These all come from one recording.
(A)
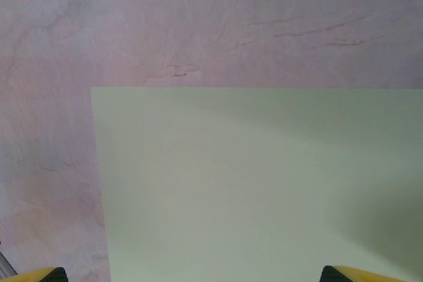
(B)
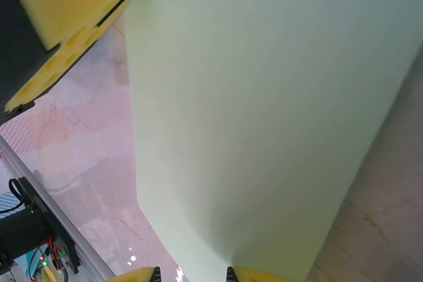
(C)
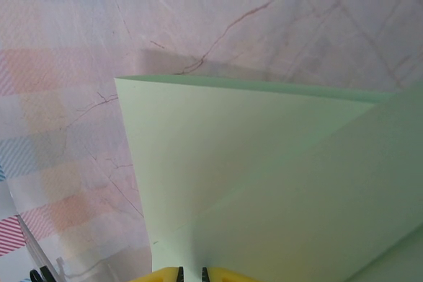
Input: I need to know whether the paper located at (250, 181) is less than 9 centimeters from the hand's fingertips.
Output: Yes
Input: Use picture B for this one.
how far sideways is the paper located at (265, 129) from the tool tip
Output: 1.9 centimeters to the right or so.
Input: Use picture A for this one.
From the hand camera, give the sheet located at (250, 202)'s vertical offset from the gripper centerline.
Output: Target offset 0.4 centimeters up.
